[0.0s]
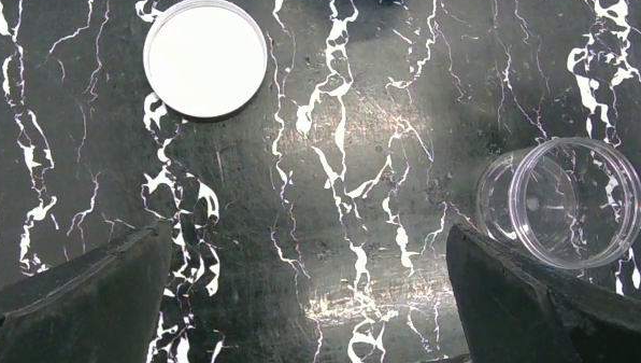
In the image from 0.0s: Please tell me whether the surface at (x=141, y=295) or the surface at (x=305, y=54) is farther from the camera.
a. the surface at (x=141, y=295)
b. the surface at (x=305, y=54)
b. the surface at (x=305, y=54)

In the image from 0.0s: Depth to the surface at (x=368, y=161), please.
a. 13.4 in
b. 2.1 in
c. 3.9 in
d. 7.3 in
a. 13.4 in

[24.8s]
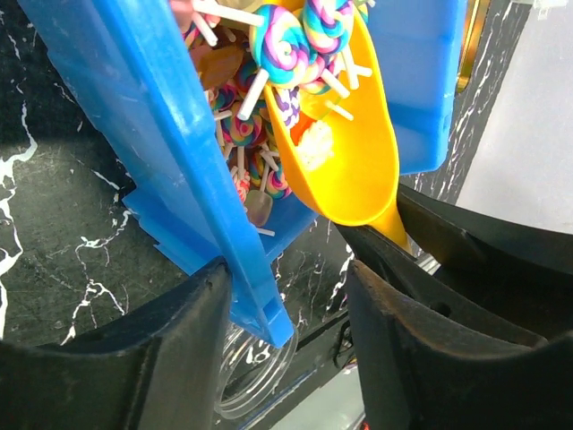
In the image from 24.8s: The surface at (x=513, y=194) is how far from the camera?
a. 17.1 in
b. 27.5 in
b. 27.5 in

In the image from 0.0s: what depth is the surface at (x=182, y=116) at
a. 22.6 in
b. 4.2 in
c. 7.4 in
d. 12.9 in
d. 12.9 in

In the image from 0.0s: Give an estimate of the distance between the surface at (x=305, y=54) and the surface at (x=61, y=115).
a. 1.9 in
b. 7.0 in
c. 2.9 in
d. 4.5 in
b. 7.0 in

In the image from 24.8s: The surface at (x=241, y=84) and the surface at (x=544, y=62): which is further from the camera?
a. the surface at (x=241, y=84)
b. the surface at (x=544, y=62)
b. the surface at (x=544, y=62)

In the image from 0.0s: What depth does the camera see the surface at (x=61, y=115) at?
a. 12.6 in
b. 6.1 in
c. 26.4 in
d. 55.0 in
a. 12.6 in

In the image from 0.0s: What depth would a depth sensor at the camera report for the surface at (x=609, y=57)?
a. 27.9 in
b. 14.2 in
b. 14.2 in

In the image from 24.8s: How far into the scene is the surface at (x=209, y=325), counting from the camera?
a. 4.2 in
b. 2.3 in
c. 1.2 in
a. 4.2 in

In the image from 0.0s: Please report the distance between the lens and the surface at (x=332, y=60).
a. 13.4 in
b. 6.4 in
a. 13.4 in

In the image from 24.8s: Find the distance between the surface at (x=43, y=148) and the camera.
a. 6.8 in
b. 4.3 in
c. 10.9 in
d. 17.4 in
a. 6.8 in

